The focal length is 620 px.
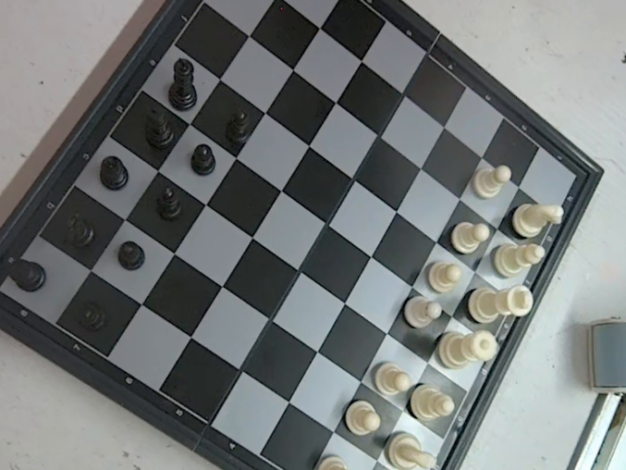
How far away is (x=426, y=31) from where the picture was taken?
1.161 feet

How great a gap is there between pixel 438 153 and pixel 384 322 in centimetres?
9.4

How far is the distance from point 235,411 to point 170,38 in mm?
176

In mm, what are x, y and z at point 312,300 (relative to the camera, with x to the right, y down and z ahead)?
(0, 32, 315)

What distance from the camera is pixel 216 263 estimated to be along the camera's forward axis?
0.31m

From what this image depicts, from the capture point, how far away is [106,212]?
0.30m

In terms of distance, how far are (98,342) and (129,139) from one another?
9.2 centimetres

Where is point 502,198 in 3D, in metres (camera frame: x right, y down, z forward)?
(0.108, -0.018, 0.350)

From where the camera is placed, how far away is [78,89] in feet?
1.08

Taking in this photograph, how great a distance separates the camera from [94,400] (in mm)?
304

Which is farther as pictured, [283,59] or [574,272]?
[574,272]

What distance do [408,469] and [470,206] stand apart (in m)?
0.14

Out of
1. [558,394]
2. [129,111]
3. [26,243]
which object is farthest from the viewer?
[558,394]

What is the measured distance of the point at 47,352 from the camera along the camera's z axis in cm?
28.3

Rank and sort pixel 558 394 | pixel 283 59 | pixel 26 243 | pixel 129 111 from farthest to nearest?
pixel 558 394
pixel 283 59
pixel 129 111
pixel 26 243

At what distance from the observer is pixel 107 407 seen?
304 millimetres

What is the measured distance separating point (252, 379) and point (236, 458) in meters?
0.04

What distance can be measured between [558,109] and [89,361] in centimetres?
30.6

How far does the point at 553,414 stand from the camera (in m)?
0.36

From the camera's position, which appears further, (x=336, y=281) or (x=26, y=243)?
(x=336, y=281)

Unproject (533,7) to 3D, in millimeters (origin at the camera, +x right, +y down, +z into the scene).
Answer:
(140, -132, 400)

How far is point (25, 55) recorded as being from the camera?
325 millimetres

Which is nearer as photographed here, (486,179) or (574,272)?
(486,179)
